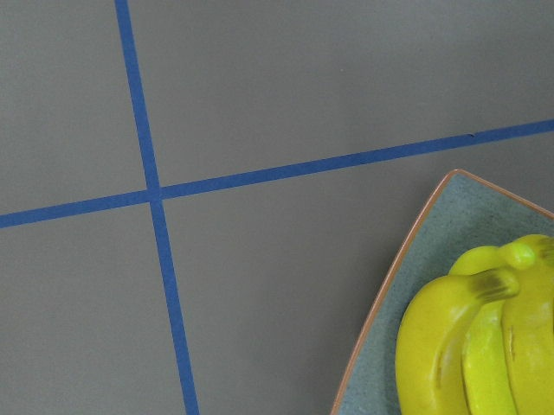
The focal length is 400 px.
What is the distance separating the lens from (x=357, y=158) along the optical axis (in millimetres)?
334

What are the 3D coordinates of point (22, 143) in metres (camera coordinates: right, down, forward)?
(-0.202, -0.052, 0.317)

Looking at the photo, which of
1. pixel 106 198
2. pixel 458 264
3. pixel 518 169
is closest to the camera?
pixel 458 264

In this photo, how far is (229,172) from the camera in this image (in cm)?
32.7

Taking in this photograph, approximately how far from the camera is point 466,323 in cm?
25.1

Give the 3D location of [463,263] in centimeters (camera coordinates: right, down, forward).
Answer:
(12.5, 3.6, 27.0)

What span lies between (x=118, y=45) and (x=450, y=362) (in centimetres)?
33.9

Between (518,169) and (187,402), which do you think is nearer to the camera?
(187,402)

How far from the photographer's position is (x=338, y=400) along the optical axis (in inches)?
10.40

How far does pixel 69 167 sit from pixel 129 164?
4.7 centimetres

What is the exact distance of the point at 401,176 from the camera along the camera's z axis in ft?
1.104

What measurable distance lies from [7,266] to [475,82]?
0.412 meters

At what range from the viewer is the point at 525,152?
0.344 m

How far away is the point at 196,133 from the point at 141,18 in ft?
0.340

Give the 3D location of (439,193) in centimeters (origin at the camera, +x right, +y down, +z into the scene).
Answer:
(11.1, -1.1, 27.5)

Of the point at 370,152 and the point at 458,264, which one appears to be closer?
the point at 458,264

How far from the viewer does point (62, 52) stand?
1.054 feet

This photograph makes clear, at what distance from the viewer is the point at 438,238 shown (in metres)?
0.282

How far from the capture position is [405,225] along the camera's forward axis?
1.101 ft

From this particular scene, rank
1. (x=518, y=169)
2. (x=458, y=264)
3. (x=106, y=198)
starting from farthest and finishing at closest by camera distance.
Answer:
1. (x=518, y=169)
2. (x=106, y=198)
3. (x=458, y=264)

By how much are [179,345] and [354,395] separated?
0.462ft

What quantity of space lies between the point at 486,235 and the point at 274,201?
0.159m
